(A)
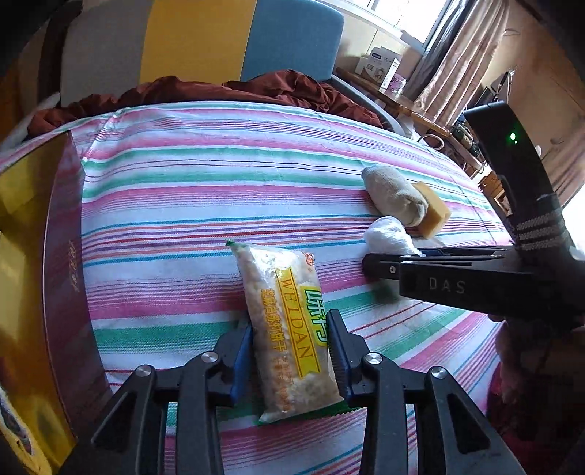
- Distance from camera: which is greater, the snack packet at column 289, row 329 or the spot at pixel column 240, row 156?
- The spot at pixel column 240, row 156
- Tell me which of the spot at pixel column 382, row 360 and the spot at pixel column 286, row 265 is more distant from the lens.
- The spot at pixel column 286, row 265
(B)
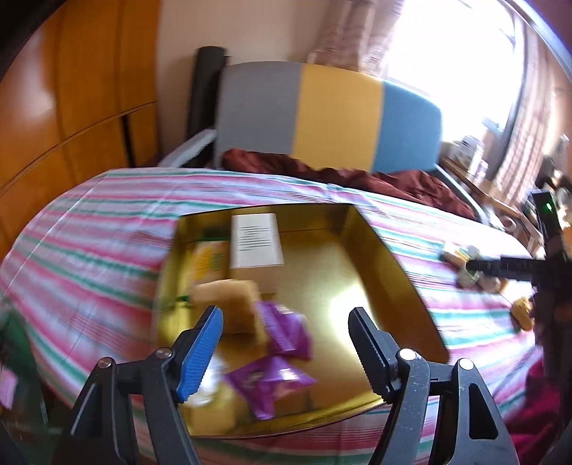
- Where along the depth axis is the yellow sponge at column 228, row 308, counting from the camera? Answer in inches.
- 7.2 inches
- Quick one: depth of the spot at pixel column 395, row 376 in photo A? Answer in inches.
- 2.5 inches
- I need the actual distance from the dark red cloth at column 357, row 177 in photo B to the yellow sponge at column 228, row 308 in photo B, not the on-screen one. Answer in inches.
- 18.2 inches
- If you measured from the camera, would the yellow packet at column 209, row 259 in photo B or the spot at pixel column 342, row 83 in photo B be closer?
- The yellow packet at column 209, row 259 in photo B
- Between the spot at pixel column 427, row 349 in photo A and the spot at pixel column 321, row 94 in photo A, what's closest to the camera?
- The spot at pixel column 427, row 349 in photo A
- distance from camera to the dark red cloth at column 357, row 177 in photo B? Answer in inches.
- 20.1 inches
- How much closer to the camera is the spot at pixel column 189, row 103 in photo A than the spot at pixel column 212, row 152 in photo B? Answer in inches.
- 27.4 inches
